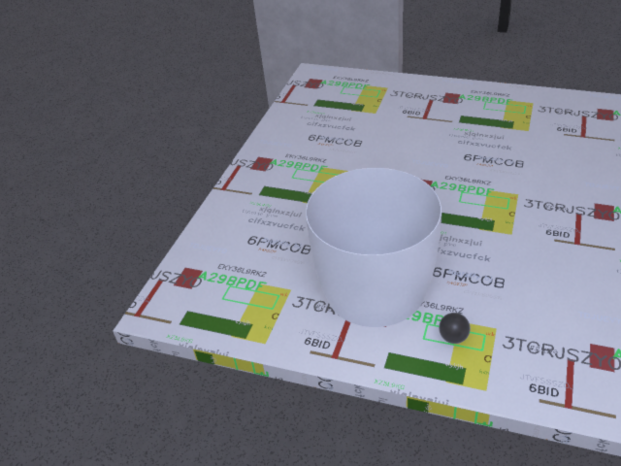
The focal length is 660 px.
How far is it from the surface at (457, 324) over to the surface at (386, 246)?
7.5 inches.
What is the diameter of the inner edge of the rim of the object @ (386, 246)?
6.6 inches.
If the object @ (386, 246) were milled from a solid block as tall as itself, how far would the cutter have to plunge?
5.7 inches.
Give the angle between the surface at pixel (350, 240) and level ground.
79°.
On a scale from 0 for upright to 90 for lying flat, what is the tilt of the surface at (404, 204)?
3°.
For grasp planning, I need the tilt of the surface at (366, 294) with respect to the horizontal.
85°.
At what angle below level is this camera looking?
42°.
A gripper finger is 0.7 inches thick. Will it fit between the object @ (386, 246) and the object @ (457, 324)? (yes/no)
Yes.
